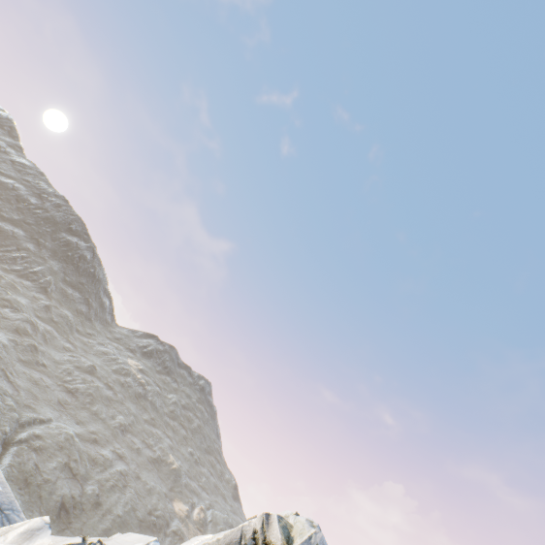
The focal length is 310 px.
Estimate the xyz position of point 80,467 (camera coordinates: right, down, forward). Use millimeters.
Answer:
(-20712, 21311, 33646)

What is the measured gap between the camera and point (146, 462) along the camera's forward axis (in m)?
50.2

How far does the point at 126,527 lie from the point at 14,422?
15.8 metres

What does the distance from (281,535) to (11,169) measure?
104m

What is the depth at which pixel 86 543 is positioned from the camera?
6015 millimetres

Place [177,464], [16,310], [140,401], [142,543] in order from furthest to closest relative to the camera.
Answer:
[140,401] → [177,464] → [16,310] → [142,543]

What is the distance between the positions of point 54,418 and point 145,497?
15.9 m

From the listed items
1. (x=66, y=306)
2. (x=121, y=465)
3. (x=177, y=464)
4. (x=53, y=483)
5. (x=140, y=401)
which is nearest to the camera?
(x=53, y=483)

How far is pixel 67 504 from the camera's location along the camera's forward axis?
90.1ft

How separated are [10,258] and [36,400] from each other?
41806mm

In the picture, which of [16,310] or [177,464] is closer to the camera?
[16,310]

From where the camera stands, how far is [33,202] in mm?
80328

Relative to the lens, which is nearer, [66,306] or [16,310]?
[16,310]

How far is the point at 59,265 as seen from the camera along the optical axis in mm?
78263

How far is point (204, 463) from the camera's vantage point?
7752 centimetres

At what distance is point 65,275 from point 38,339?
107 ft

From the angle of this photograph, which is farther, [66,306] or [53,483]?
[66,306]

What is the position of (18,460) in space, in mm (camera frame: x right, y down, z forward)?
(-21238, 15850, 26237)

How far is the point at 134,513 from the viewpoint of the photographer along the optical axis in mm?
35126

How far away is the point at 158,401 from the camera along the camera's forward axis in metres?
77.5

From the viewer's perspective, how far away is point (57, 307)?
68.2 meters

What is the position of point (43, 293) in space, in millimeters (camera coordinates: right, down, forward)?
(-48628, 4723, 67433)

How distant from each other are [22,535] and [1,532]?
54 centimetres
